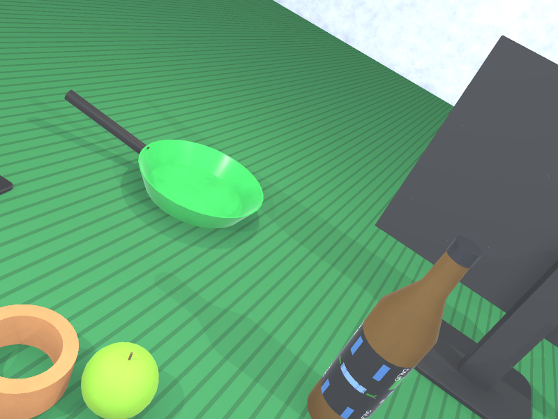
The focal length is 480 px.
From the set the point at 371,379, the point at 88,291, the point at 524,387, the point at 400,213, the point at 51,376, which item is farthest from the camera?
the point at 524,387

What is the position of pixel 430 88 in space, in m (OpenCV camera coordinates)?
(0.862, -0.691, 2.726)

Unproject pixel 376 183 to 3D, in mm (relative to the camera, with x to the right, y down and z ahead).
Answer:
(270, -72, 1324)

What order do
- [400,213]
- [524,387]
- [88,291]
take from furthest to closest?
[524,387] → [400,213] → [88,291]

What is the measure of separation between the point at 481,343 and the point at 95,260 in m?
0.609

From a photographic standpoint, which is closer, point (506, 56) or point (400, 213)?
point (506, 56)

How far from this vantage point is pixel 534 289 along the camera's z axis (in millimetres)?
707

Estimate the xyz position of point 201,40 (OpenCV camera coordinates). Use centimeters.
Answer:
(-27.4, -59.8, 169.5)

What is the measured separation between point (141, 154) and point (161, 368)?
41.5cm

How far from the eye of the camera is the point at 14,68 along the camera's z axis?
0.996m

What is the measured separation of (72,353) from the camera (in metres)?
0.492

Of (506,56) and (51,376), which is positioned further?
(506,56)

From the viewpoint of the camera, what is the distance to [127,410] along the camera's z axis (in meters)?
0.475

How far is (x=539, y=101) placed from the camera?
64.5 centimetres

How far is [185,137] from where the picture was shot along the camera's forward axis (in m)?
1.070

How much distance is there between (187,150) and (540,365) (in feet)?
2.684

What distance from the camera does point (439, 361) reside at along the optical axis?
0.798m

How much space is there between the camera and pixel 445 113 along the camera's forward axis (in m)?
2.448

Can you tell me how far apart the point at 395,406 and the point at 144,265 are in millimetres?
418

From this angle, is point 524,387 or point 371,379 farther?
point 524,387

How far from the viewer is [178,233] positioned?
2.605 ft

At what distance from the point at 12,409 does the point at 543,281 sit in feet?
2.254

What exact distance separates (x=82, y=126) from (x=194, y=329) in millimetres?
508
